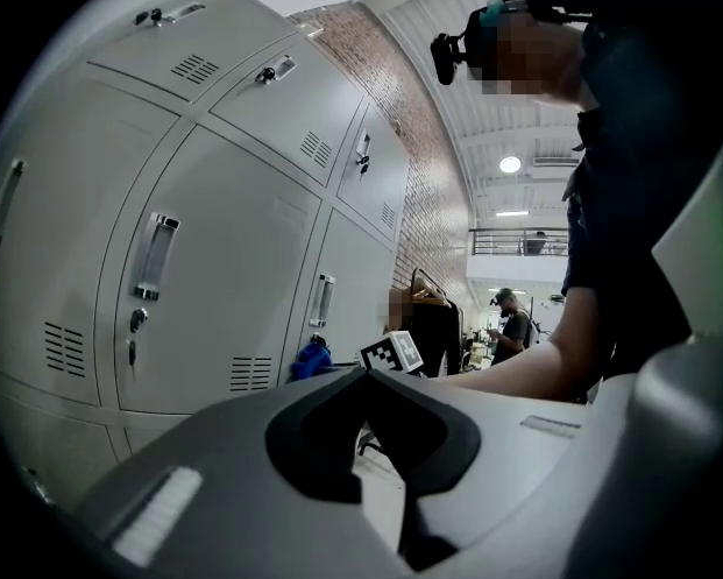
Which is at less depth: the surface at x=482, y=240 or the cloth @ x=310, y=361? The cloth @ x=310, y=361
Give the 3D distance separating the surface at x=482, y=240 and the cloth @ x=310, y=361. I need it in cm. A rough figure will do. 589 cm
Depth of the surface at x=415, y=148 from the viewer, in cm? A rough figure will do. 172 cm
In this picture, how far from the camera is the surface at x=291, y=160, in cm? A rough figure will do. 27 cm
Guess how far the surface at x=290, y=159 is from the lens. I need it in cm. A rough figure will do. 27 cm
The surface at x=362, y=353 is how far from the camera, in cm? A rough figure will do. 26 cm
